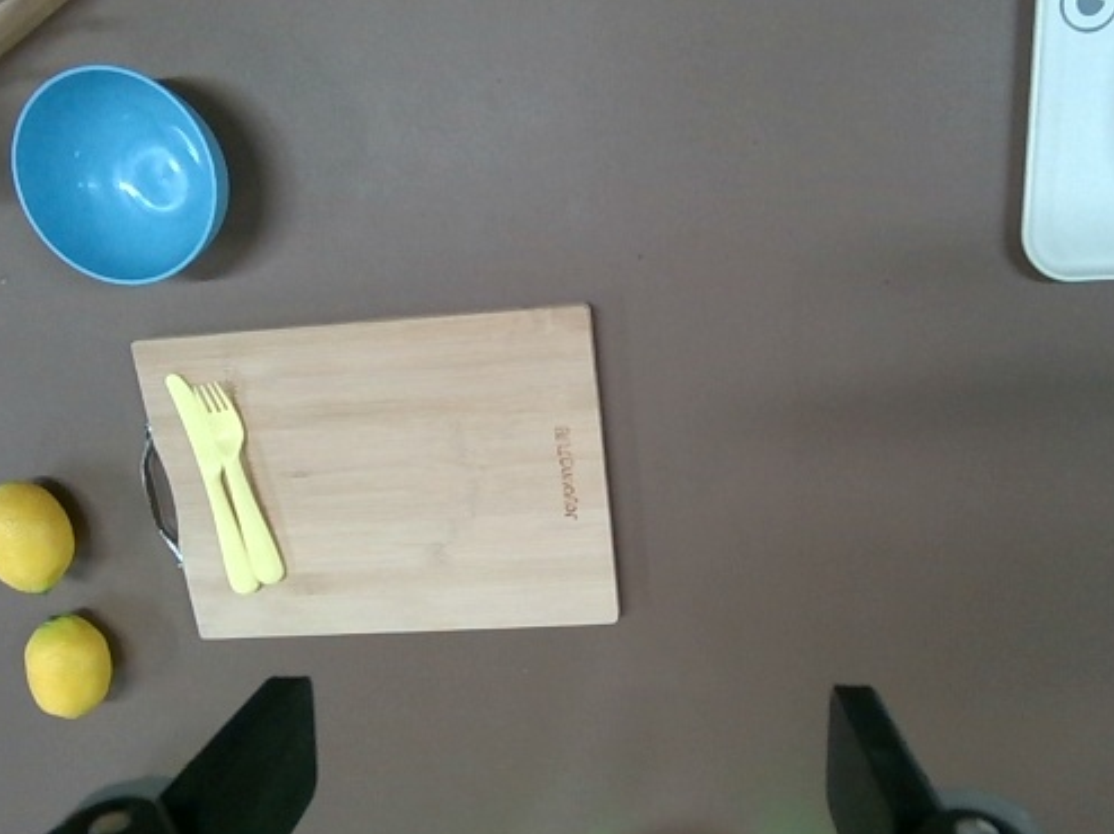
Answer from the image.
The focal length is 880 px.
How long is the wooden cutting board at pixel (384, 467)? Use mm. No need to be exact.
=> I'd guess 353 millimetres.
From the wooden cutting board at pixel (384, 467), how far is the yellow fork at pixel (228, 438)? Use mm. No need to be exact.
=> Around 114 millimetres.
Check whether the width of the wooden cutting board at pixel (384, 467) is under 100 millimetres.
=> No
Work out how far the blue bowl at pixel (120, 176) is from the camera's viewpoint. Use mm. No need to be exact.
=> About 588 millimetres from the camera.
